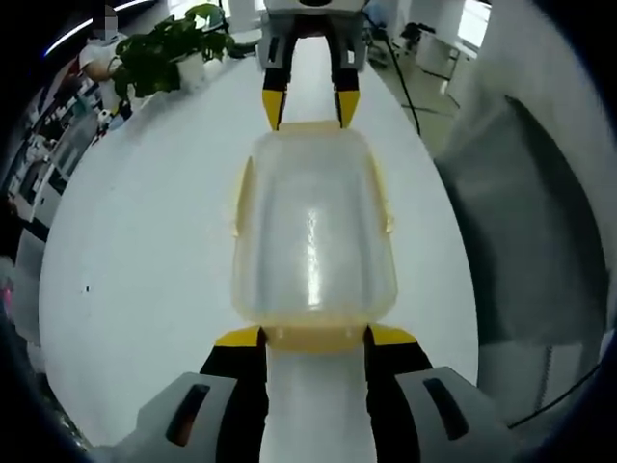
Comparing how far the surface at (306, 328) and the white table at (145, 280) are from the camera, the farther is the white table at (145, 280).
The scene depth at the surface at (208, 325) is 17.5cm.
In this image, the depth of the surface at (277, 236) is roughly 20.1cm.
